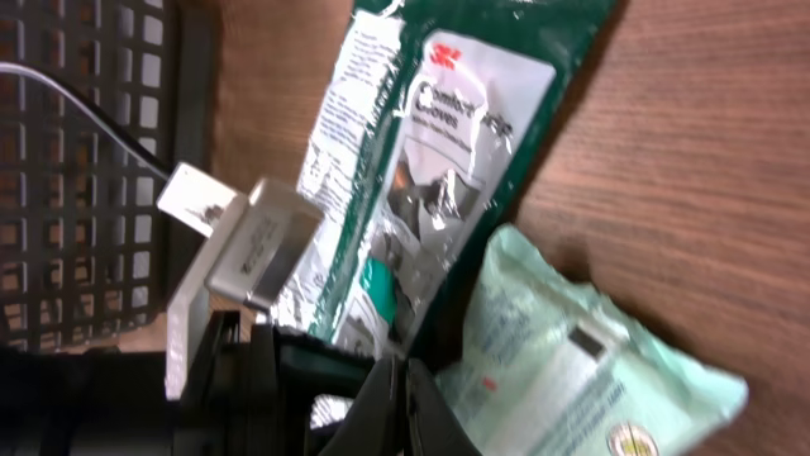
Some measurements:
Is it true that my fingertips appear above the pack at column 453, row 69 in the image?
no
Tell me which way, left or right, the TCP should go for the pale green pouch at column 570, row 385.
right
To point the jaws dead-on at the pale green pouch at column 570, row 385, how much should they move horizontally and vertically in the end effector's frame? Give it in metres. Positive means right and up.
(0.054, -0.028)
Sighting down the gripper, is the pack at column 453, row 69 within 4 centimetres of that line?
no
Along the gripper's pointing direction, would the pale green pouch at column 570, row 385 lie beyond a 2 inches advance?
no
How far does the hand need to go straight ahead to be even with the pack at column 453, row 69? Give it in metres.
0.111
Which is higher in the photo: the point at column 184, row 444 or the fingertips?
the fingertips
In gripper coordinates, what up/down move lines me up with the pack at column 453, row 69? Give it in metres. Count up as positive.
0.060
